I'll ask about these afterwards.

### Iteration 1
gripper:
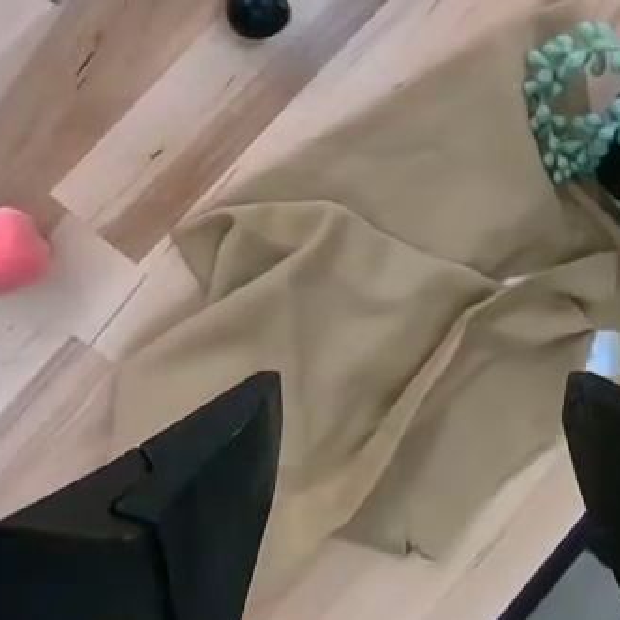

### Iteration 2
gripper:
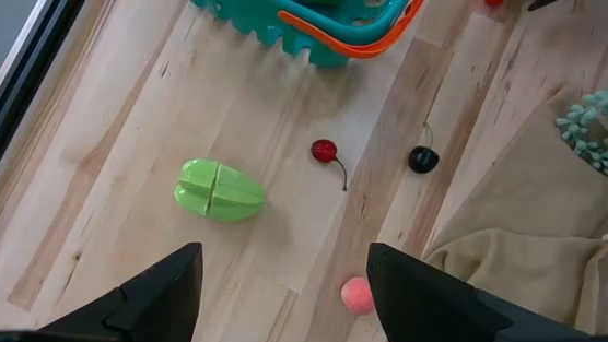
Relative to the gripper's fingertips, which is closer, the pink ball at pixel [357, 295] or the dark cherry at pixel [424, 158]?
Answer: the pink ball
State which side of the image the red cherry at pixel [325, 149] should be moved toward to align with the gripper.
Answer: left
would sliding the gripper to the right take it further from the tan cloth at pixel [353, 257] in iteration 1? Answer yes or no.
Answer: yes
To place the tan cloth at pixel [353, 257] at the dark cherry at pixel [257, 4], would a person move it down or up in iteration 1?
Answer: up
